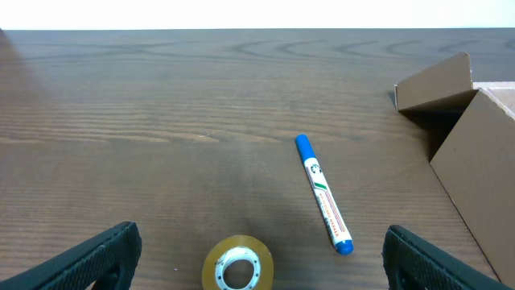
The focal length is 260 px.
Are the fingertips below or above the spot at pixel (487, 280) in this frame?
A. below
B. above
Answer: B
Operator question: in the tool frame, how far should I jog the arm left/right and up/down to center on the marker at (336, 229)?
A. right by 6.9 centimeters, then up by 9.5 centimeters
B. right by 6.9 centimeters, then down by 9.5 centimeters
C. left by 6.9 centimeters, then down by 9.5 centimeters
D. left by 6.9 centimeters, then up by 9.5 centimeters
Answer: B
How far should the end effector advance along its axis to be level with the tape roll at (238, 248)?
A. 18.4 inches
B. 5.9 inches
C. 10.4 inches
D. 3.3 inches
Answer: D
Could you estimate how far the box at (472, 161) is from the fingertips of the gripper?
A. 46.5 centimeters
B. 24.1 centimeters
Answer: B
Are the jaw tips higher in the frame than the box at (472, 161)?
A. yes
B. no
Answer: B
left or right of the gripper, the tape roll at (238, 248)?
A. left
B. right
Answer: A
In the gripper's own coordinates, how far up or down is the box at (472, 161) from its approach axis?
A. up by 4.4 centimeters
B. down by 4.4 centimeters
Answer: B
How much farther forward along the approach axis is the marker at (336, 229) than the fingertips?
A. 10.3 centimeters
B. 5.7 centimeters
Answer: A
